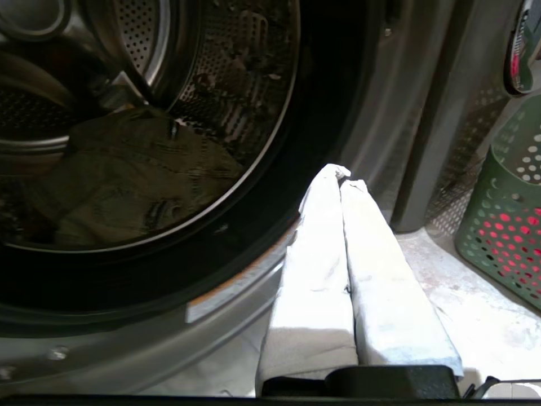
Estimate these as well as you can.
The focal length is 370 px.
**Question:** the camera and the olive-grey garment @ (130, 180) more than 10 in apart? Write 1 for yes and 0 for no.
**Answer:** 1

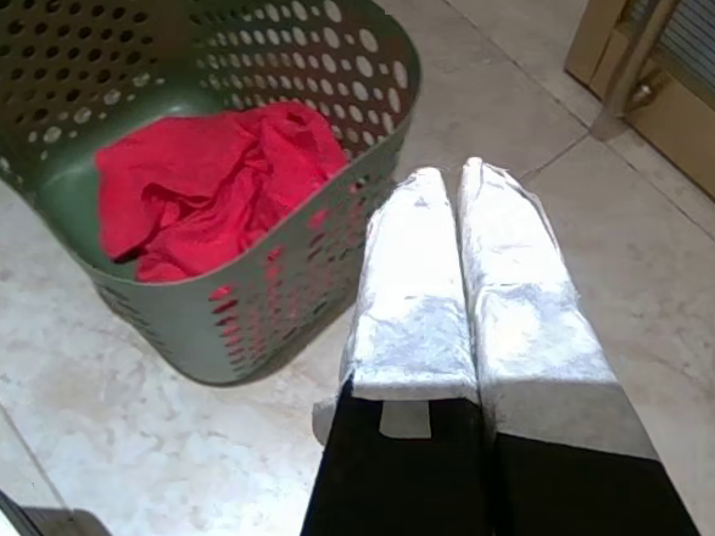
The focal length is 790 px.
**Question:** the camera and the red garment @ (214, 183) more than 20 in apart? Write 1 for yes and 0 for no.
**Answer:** 1

